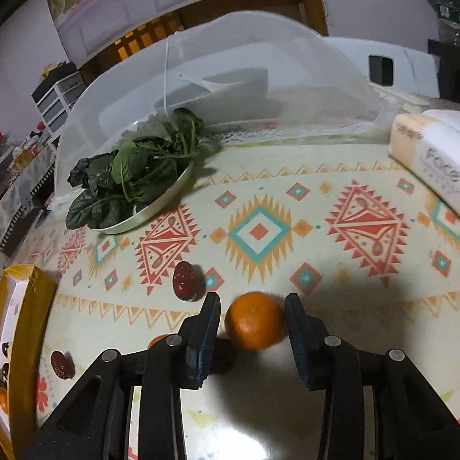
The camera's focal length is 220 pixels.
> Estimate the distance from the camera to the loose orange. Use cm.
roughly 10.9 centimeters
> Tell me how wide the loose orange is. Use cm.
roughly 3.3 centimeters
